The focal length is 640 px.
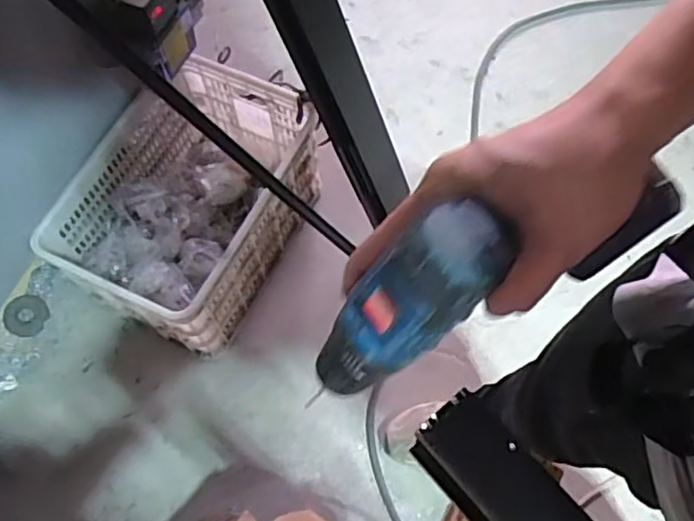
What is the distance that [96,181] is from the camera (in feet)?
4.40

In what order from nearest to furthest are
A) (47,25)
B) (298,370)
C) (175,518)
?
(47,25) → (175,518) → (298,370)

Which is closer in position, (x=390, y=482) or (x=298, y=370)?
(x=390, y=482)

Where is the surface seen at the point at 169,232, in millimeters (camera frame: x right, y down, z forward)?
(-393, -63, 1407)

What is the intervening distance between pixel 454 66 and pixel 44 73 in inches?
40.06

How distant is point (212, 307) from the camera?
122.7 centimetres

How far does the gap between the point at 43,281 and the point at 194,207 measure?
38.3 cm

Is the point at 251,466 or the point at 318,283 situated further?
the point at 318,283

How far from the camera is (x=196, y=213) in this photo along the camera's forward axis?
1.48m

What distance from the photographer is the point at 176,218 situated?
55.63 inches

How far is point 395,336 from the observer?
29.9 cm

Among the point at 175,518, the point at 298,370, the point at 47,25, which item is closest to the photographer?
the point at 47,25

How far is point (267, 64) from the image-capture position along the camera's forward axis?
1.74 metres

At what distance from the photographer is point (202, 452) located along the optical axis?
1.29 metres

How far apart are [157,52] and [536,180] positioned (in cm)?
107.9

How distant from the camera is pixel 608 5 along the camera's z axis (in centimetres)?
170.2

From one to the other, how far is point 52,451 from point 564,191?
1.33 metres

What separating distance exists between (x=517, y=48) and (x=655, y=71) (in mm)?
1527

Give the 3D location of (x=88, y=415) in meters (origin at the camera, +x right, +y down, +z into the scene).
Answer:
(-0.551, 0.331, 1.357)

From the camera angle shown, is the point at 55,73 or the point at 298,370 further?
the point at 298,370

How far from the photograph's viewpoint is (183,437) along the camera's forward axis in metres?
1.31

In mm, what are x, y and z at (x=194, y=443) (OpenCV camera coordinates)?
(-312, 374, 1301)

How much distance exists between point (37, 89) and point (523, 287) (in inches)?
43.94
